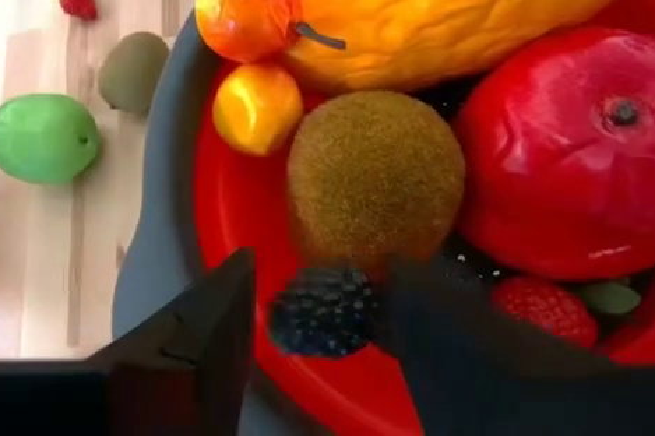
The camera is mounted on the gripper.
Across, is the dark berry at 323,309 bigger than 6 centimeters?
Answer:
no
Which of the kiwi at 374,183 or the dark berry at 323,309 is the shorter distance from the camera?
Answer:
It looks like the dark berry is nearer.
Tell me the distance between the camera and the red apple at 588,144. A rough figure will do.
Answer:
About 12 centimeters.
